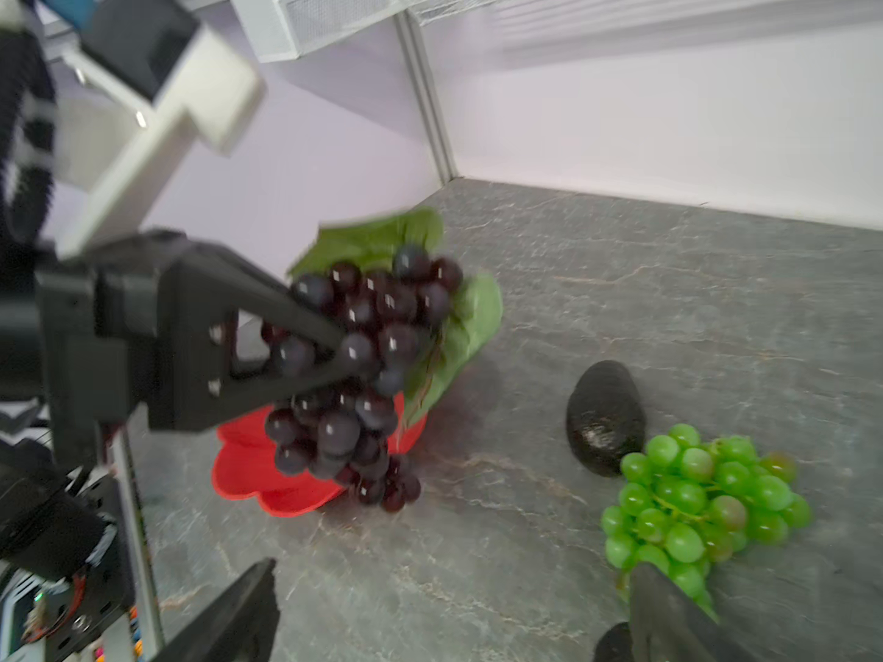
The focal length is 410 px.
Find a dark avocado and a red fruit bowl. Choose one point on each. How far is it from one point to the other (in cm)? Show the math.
Dark avocado: at (604, 412), depth ≈ 29.2 cm
Red fruit bowl: at (247, 476), depth ≈ 37.9 cm
Difference in the image plane ≈ 30.6 cm
Depth difference = 37.9 - 29.2 = 8.7 cm
Total distance = √(difference in the image plane² + depth difference²) = √(30.6² + 8.7²) = 31.8 cm
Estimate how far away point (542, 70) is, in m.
0.622
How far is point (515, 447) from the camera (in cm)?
36.0
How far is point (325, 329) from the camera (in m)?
0.178
